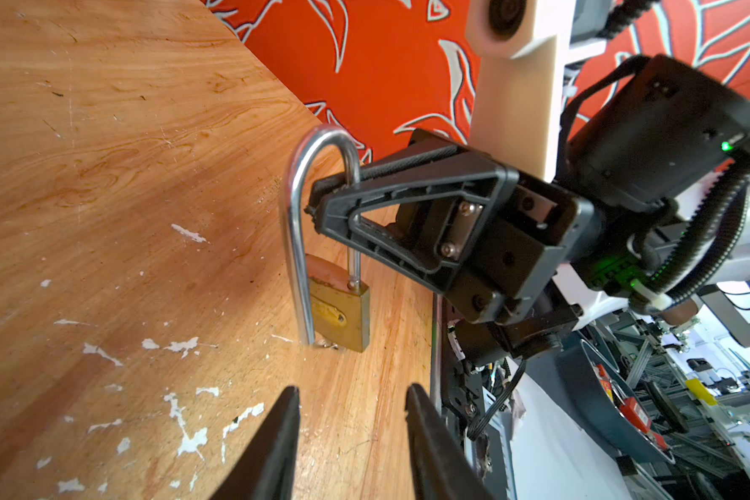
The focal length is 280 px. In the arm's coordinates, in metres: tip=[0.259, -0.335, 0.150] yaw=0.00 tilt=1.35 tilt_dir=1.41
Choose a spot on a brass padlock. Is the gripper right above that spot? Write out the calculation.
Brass padlock: pixel (340, 315)
Where the gripper would land: (211, 478)
Offset right in the picture ≈ 0.018 m
Offset up in the picture ≈ 0.055 m
Picture right, in the arm's axes = (cos(yaw), sin(yaw)) = (cos(0.00), sin(0.00)) = (1.000, 0.000)
Picture up, in the arm's axes = (-sin(yaw), cos(yaw)) = (0.000, 1.000)
Move = offset right * picture right + offset up * picture up = 0.018 * (1.000, 0.000) + 0.055 * (0.000, 1.000) = (0.018, 0.055) m
Target = tip + move = (0.259, -0.335) + (0.018, 0.055) = (0.277, -0.280) m
Distance to move = sqrt(0.018^2 + 0.055^2) = 0.058 m
Lined up (within 0.02 m)? 0.058 >= 0.02, so no
